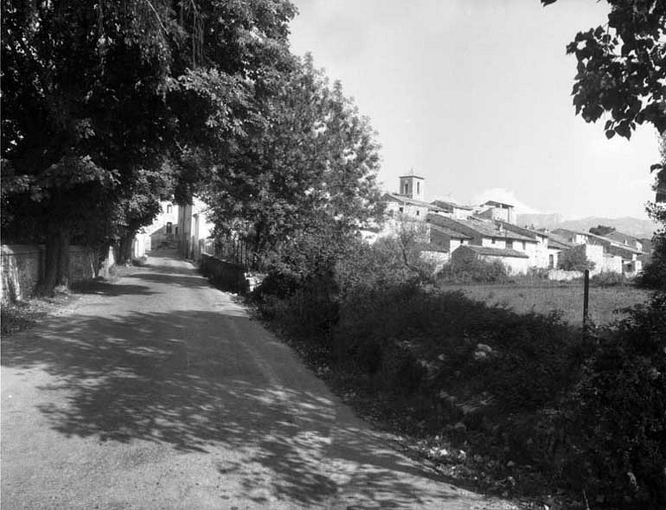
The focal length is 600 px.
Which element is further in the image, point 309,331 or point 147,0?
point 309,331

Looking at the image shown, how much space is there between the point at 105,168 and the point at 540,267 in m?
48.8

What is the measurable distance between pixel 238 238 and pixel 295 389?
58.0 feet

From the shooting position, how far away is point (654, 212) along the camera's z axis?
7.83 meters

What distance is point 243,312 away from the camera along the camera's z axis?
16484 millimetres

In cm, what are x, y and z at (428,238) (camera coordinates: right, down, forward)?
(712, -120, 4478)

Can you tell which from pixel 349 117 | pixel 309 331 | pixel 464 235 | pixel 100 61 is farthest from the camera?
pixel 464 235

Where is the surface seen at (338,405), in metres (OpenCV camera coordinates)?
(0.07, 1.79, 7.18)

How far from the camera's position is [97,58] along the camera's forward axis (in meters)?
14.5

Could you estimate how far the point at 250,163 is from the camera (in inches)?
895

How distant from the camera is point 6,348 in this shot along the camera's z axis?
30.7ft

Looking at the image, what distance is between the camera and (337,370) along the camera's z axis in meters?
9.19

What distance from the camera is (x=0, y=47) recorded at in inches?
493

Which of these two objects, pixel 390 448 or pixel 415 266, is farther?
pixel 415 266

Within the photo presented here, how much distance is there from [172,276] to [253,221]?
11.2m

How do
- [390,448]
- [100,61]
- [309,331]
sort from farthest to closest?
[100,61] → [309,331] → [390,448]

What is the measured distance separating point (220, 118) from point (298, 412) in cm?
982

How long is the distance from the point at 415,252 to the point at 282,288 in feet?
32.8

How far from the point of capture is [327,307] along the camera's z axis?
11.8 metres

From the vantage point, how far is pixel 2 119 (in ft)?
50.0

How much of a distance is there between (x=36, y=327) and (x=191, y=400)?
647cm

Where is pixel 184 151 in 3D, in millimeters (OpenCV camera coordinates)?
(-4971, -3457, 20172)
